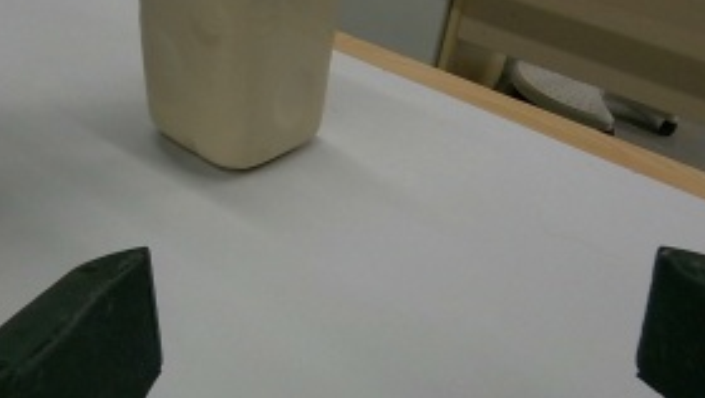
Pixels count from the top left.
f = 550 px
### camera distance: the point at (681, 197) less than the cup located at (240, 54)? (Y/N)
N

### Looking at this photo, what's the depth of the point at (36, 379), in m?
0.059 m

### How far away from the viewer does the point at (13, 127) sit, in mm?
303 mm

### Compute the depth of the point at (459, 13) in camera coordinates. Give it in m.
1.470 m

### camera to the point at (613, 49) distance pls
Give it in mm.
1294 mm

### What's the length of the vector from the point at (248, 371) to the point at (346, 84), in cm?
26.7 cm

